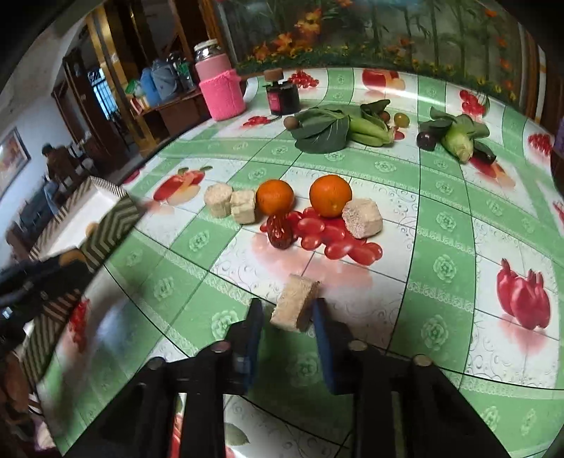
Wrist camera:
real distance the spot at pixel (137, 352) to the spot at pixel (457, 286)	23.8 cm
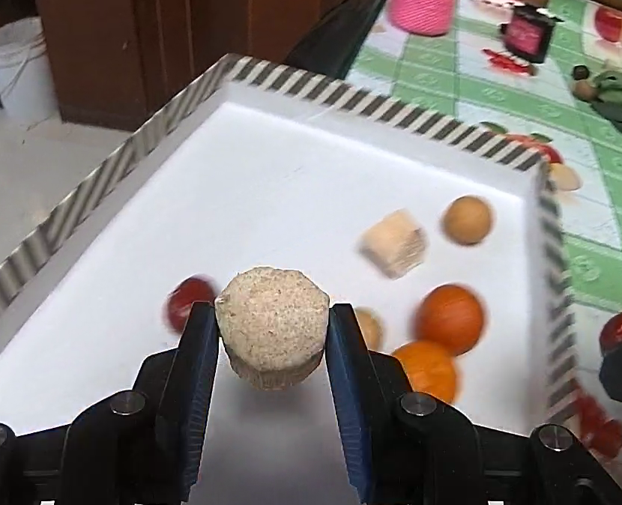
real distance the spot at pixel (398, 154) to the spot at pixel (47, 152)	155.6 cm
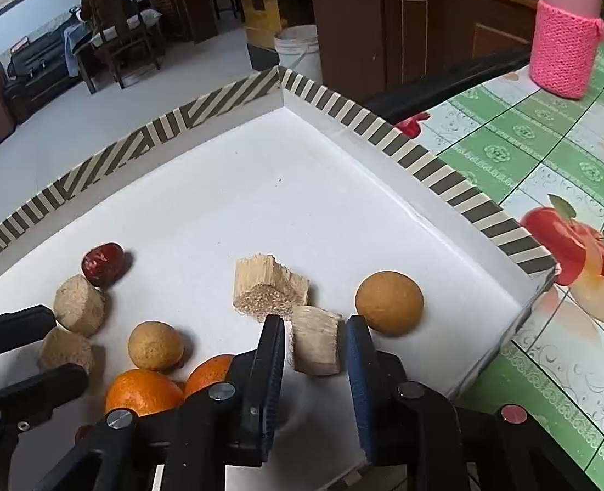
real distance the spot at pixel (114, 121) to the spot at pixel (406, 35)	201.2 cm
